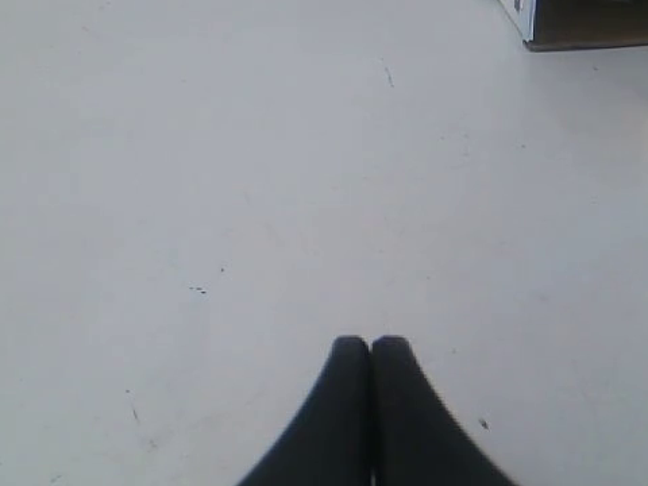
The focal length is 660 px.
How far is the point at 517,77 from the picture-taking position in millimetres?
508

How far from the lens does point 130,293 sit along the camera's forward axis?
356 millimetres

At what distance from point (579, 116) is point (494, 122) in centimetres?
6.2

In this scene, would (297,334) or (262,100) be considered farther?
(262,100)

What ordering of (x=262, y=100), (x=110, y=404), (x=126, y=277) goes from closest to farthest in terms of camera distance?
(x=110, y=404)
(x=126, y=277)
(x=262, y=100)

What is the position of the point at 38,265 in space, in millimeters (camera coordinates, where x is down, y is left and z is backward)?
(12, 155, -375)

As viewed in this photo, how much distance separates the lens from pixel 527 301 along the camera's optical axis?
33.7 cm

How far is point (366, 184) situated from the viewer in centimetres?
41.8

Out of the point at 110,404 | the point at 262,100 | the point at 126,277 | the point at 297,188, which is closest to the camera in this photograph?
the point at 110,404

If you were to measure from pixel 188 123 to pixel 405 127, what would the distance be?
155 millimetres

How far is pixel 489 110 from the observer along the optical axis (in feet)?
1.562

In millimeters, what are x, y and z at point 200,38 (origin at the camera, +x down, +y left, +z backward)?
(-176, 106, -572)

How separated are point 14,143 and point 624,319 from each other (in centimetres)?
40.0

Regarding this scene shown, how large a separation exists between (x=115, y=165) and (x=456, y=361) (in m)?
0.262

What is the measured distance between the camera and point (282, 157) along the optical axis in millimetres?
442

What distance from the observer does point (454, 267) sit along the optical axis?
358 mm

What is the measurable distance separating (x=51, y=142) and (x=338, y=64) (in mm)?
222

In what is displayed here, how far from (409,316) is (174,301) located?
0.121m

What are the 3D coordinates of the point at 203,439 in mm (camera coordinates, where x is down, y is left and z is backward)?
(81, 50, -286)

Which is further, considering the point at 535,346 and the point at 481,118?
the point at 481,118

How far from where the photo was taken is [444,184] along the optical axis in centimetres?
41.5

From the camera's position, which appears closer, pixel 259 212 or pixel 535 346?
pixel 535 346

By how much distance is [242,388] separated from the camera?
305 mm
